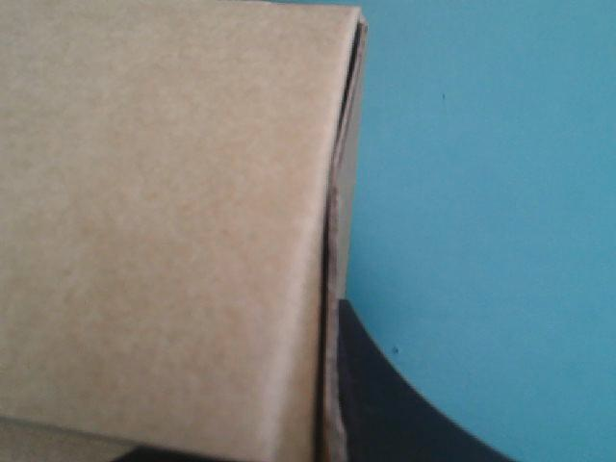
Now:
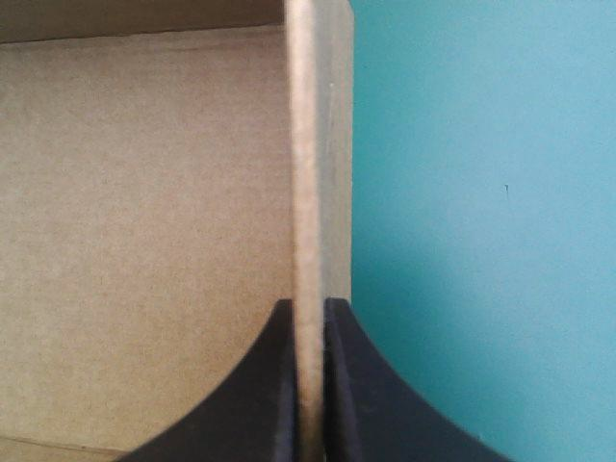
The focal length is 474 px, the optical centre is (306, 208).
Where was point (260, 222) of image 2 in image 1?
[218, 97]
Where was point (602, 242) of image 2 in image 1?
[530, 163]
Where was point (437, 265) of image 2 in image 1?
[365, 182]
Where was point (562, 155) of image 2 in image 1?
[501, 68]
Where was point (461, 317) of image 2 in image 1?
[387, 238]
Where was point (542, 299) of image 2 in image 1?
[469, 221]
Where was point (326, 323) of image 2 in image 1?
on the gripper
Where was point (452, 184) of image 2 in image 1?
[387, 91]
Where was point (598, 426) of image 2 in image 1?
[513, 346]
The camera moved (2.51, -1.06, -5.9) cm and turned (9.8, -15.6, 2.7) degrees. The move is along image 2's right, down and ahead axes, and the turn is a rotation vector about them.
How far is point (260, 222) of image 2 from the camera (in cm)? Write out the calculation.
In image 1: (218, 97)
Lens distortion: small
Without the rotation = (218, 97) rotated by (-9.8, 15.6, -2.7) degrees = (346, 182)
Disparity in x = 346 − 260 = 86 px
Pixels from centre = 346 − 306 = 40 px
Depth = (focal length × move right − pixels from centre × move ahead) ÷ disparity = (474 × 2.51 − 40 × (-5.9)) ÷ 86 = (1189.74 − (-236)) ÷ 86 = 1425.74 ÷ 86 = 16.6 cm
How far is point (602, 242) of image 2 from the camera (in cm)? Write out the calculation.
In image 1: (530, 163)
Lens distortion: small
Without the rotation = (530, 163) rotated by (-9.8, 15.6, -2.7) degrees = (714, 228)
Disparity in x = 714 − 602 = 112 px
Pixels from centre = 714 − 306 = 408 px
Depth = (focal length × move right − pixels from centre × move ahead) ÷ disparity = (474 × 2.51 − 408 × (-5.9)) ÷ 112 = (1189.74 − (-2407.2)) ÷ 112 = 3596.94 ÷ 112 = 32.1 cm
